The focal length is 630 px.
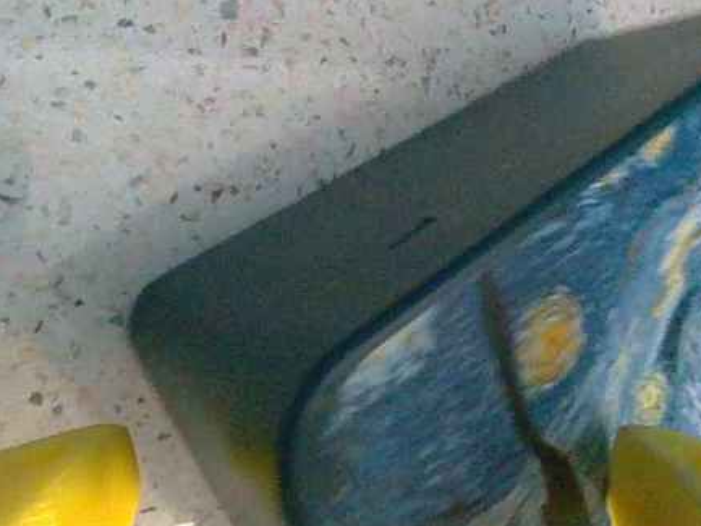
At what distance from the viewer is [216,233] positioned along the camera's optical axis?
0.134 m

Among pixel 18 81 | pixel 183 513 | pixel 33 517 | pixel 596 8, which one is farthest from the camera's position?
pixel 596 8

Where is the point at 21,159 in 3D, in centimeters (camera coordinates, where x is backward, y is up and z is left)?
(-11.4, 1.9, 6.0)

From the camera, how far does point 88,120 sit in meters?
0.119

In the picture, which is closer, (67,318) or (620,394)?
(620,394)

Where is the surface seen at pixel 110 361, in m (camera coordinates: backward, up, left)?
(-0.125, -0.019, 0.047)

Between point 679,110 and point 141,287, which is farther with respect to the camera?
point 141,287

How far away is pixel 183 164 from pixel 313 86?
0.036 meters

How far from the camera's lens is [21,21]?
4.37 inches

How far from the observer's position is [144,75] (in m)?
0.123

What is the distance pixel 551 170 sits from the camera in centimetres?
8.7

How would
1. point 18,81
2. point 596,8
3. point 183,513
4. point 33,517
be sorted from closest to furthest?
point 33,517
point 18,81
point 183,513
point 596,8

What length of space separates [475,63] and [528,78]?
0.049 ft

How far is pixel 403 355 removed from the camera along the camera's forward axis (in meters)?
0.069

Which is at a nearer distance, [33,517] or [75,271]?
[33,517]

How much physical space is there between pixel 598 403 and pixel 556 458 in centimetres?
1.0

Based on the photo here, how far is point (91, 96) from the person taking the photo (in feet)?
0.389

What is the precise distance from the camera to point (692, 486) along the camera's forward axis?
7.2 centimetres

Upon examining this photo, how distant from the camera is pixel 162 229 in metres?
0.128

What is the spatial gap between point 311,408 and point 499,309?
26 millimetres

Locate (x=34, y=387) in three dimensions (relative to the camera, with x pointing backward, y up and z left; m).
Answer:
(-0.119, -0.023, 0.059)

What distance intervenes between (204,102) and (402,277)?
0.076m
